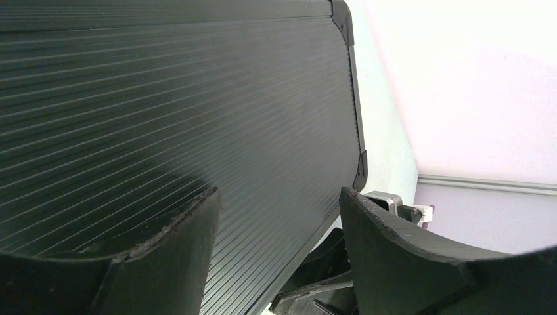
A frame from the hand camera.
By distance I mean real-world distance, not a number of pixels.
distance point (167, 237) and point (89, 142)
5.4 centimeters
Can you tell how far point (141, 147) is from the camera?
12.2 centimeters
Is point (167, 237) less than 10 centimeters out from the lens? Write 1 for yes and 0 for no.
1
the depth at point (30, 159)?
9.4 centimeters
checking depth order, point (89, 142) or point (297, 216) nearer the camera?
point (89, 142)
Give the depth of point (414, 76) relative to the camera.
65.5 centimeters
